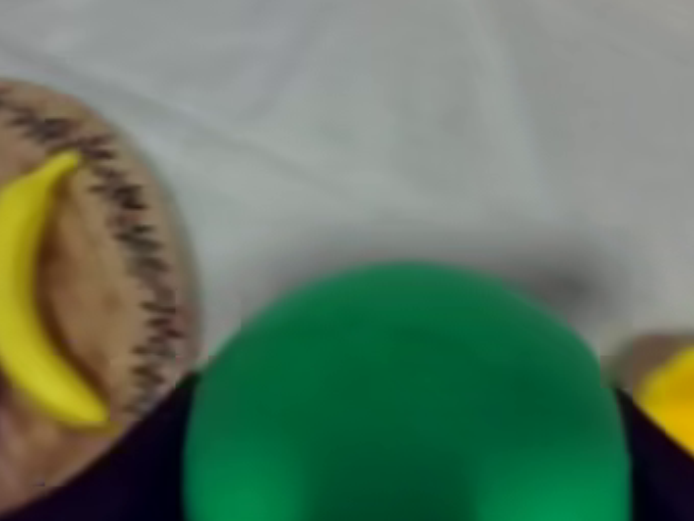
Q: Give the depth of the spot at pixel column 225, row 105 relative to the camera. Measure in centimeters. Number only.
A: 42.5
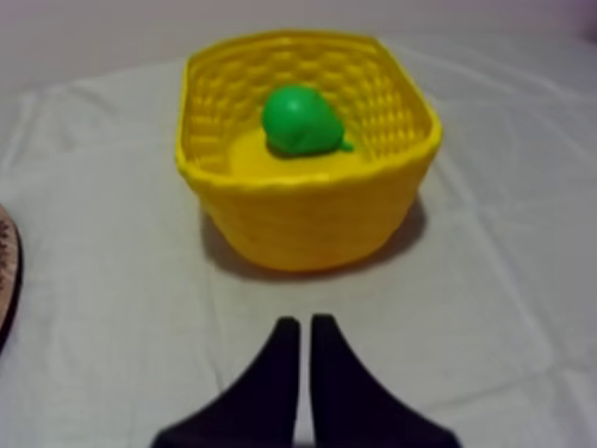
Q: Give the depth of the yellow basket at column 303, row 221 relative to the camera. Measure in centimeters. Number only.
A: 28.6
